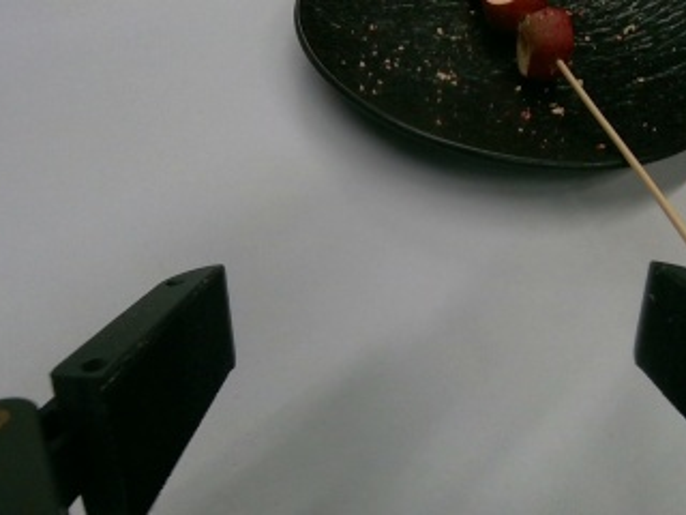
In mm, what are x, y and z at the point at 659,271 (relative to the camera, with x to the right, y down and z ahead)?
(60, 3, 83)

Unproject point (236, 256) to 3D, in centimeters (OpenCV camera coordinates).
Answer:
(-3.7, 0.0, 16.8)

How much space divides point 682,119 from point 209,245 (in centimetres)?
19.5

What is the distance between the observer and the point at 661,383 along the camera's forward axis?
0.085m

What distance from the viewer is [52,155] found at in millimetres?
199

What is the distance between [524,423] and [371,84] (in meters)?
0.140

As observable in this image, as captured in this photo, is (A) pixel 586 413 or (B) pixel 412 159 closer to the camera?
(A) pixel 586 413

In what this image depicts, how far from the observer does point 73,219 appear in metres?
0.179

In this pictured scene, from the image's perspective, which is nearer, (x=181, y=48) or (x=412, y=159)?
(x=412, y=159)

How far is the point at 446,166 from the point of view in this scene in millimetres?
192

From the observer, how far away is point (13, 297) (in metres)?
0.161

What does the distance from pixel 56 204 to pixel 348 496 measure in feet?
0.487

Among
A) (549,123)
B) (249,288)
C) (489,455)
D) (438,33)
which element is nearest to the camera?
(489,455)

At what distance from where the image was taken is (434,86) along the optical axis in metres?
0.202

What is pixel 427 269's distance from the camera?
0.537 ft

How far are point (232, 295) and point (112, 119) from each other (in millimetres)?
108

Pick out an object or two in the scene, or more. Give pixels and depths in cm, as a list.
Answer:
- plate (436, 97): 19.7 cm

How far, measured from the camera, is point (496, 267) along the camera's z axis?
164 millimetres
